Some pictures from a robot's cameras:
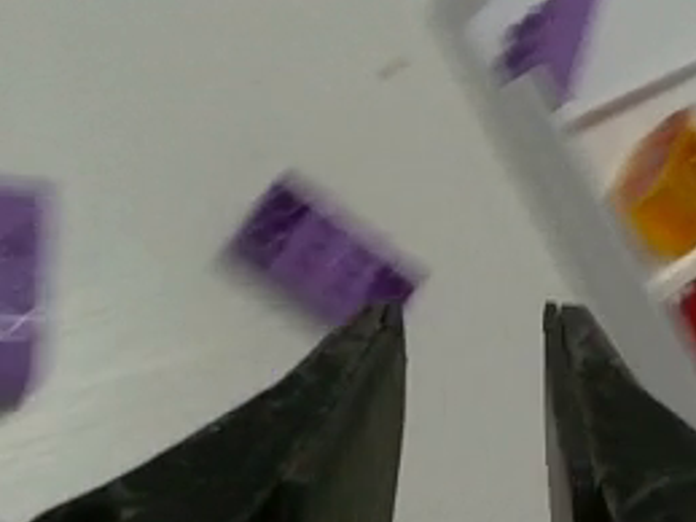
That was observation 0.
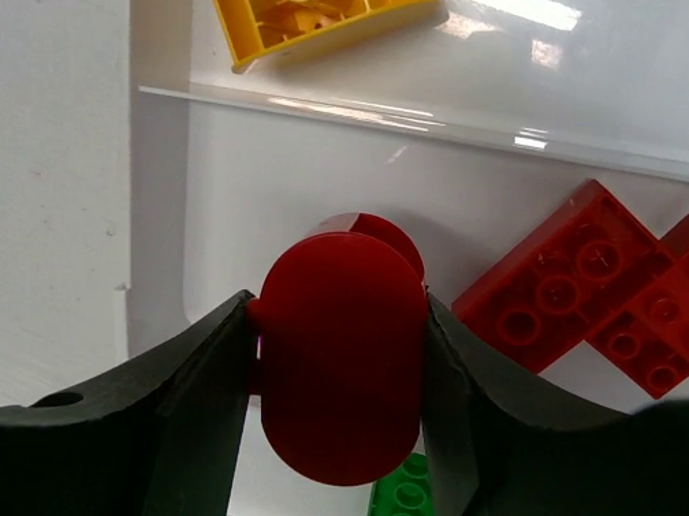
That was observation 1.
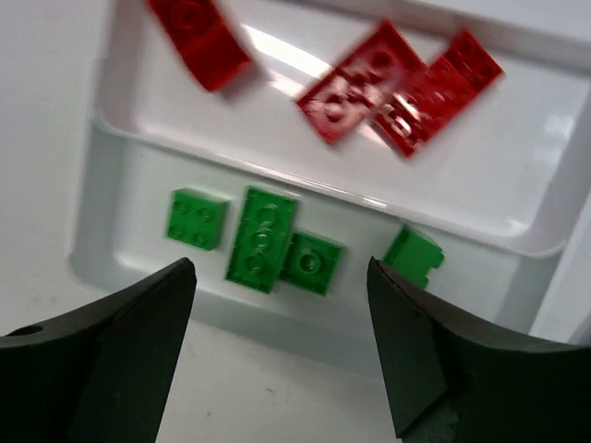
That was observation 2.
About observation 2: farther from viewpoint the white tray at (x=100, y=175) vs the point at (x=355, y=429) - the point at (x=355, y=429)
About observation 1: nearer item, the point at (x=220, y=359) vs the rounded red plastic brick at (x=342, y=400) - the point at (x=220, y=359)
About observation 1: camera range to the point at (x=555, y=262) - 162 millimetres
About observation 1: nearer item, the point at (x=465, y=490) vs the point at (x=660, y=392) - the point at (x=465, y=490)
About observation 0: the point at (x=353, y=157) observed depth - 406 millimetres
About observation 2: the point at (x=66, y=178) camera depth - 258 millimetres
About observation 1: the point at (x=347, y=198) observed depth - 193 millimetres
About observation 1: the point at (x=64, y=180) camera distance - 223 millimetres
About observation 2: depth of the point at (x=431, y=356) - 80 millimetres
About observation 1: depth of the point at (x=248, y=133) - 193 millimetres
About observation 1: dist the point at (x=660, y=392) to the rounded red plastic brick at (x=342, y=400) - 108 millimetres
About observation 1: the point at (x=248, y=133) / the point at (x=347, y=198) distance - 43 millimetres
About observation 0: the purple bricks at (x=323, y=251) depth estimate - 368 millimetres
